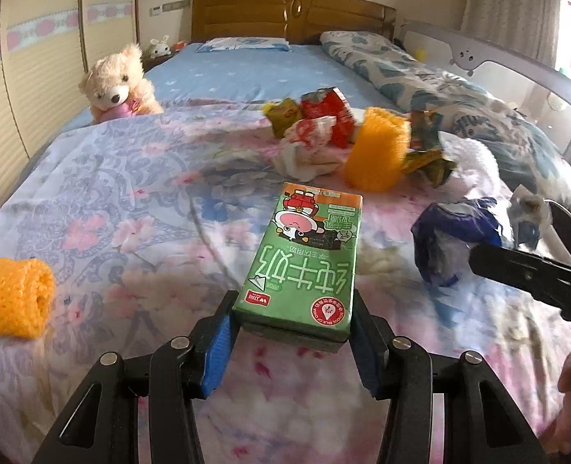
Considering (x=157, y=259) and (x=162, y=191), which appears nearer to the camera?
(x=157, y=259)

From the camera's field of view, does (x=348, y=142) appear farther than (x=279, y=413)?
Yes

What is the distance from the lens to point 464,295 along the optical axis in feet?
0.547

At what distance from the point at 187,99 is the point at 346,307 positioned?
0.675 meters

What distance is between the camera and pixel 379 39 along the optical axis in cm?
148.4

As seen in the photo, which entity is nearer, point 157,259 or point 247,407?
point 247,407

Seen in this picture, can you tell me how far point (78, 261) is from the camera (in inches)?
6.52

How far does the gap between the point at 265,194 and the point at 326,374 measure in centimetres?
16.6

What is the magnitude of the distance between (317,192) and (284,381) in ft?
0.360

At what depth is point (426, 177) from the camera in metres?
0.229

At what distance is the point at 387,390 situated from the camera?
0.207ft

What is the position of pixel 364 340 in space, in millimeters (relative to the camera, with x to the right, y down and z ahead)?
(28, 39, 82)

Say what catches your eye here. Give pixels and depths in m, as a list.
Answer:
- green milk carton (305, 257): 0.115 m
- white crumpled bag (305, 147): 0.225 m
- teddy bear (114, 84): 0.328 m

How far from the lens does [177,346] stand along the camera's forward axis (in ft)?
0.242

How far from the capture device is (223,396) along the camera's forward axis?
0.116 metres

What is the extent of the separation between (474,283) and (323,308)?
0.169 metres

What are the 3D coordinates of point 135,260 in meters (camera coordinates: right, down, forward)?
(-0.118, 0.022, 0.174)

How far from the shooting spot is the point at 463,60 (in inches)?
38.18
